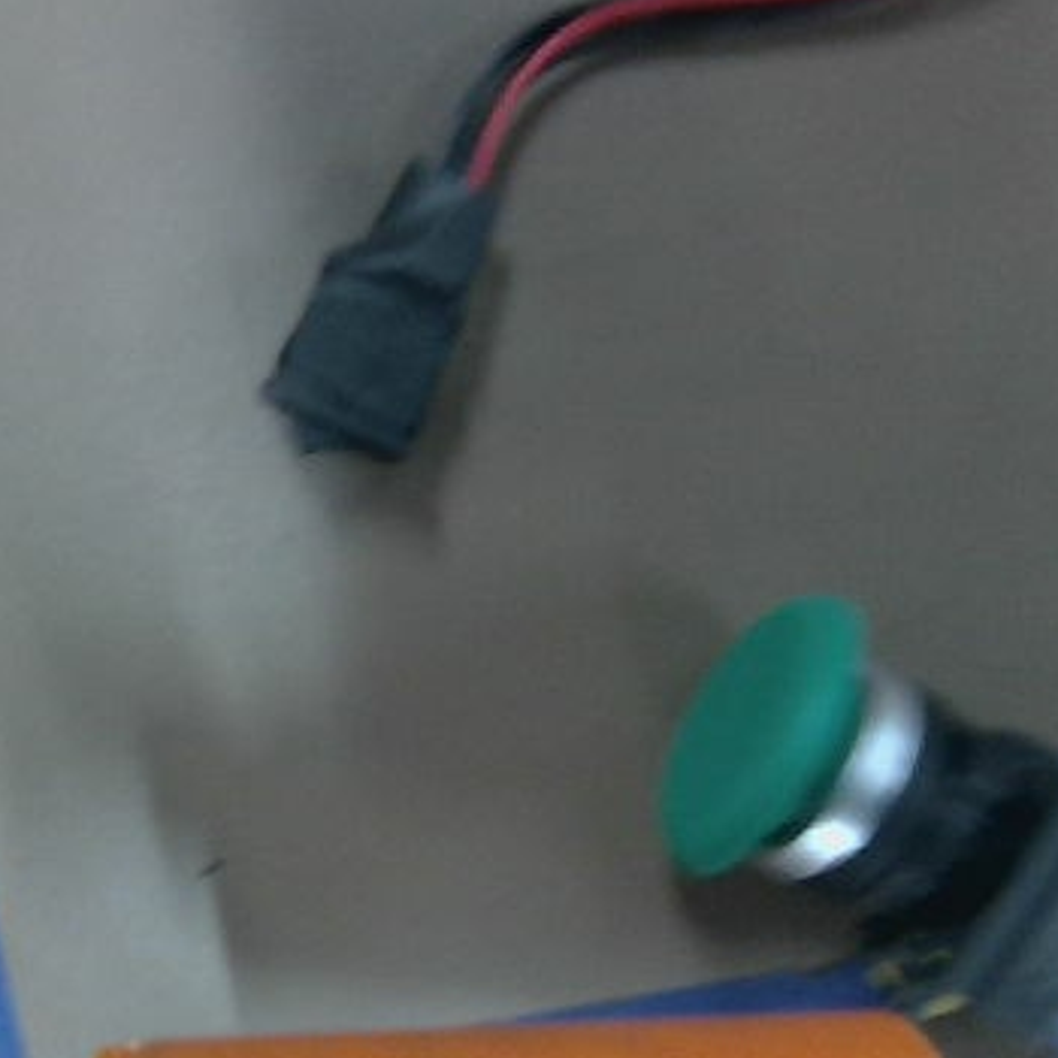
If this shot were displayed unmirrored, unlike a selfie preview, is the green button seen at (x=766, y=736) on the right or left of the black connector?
right

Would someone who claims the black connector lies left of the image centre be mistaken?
no

